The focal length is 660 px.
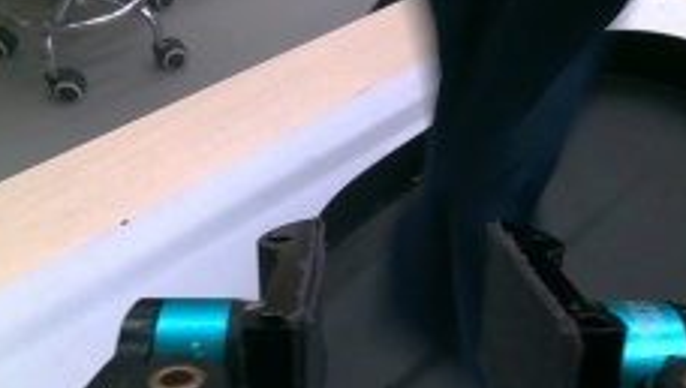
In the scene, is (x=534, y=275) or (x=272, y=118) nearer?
(x=534, y=275)

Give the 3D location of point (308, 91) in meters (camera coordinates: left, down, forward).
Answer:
(0.019, -0.056, 0.371)

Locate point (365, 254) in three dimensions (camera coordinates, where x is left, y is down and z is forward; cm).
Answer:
(-0.9, 2.5, 26.8)

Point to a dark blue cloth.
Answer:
[506, 67]

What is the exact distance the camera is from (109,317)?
24.1 cm

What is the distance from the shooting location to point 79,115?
1.221m

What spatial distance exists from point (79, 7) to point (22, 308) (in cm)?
126.5

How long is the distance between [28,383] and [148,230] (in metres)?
0.075

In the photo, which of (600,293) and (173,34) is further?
(173,34)

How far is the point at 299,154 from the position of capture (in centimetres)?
30.8

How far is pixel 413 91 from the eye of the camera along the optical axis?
0.353 meters

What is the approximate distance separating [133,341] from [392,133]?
0.255 metres

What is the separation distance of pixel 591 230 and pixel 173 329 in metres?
0.251

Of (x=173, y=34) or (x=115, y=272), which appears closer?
(x=115, y=272)

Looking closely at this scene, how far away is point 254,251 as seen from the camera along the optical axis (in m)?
0.268

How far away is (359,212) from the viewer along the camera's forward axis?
267mm

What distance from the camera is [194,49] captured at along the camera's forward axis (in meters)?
1.390

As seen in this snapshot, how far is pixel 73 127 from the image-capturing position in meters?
1.201
